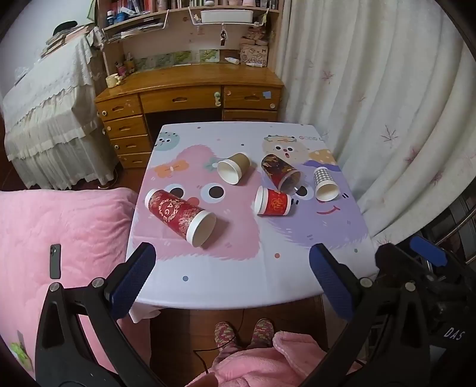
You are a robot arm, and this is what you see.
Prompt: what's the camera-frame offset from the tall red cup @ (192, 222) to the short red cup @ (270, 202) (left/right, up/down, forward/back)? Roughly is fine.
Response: 182 mm to the right, 40 mm up, 71 mm forward

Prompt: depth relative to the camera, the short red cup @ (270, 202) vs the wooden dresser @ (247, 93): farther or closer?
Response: Closer

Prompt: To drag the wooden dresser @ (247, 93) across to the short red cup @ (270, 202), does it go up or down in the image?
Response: Down

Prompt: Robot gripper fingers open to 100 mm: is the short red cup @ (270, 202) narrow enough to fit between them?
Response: Yes

